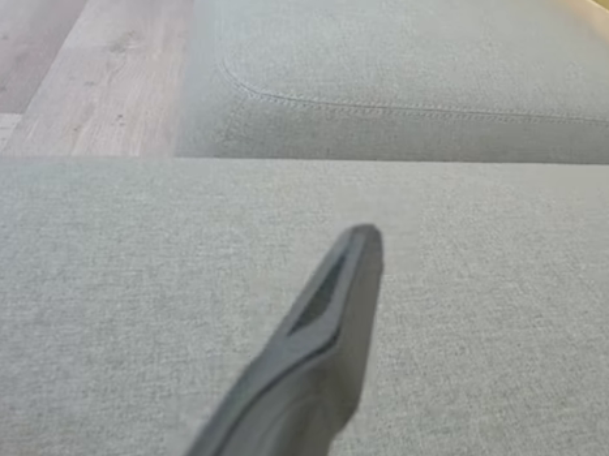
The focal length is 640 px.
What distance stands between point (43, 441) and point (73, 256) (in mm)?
99

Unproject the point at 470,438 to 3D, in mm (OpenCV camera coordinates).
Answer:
(58, 75, 225)

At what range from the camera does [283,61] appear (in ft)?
2.013

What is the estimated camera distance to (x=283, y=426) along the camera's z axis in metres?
0.074

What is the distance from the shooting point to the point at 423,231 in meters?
0.337

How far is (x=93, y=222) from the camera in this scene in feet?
1.101

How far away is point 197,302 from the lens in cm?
28.2

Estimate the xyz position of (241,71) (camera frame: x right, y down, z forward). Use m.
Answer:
(-0.055, -0.144, 0.616)

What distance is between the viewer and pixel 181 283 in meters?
0.293

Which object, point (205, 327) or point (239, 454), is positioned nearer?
point (239, 454)

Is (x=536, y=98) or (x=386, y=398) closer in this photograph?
(x=386, y=398)

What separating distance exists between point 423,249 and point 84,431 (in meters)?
0.162

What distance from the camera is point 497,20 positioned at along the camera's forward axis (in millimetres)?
749

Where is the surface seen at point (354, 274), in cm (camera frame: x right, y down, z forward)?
(0.7, 0.6, 9.2)

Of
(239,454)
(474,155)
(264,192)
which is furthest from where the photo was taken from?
(474,155)

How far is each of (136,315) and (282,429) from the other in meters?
0.211

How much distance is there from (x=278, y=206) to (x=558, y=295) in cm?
15.4

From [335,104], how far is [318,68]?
0.149 feet

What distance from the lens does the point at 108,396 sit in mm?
242

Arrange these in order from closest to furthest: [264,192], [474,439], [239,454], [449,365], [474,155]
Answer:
[239,454] < [474,439] < [449,365] < [264,192] < [474,155]

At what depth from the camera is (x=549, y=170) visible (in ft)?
1.403

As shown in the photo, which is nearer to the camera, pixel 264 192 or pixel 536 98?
pixel 264 192

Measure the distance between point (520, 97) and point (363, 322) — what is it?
1.907ft
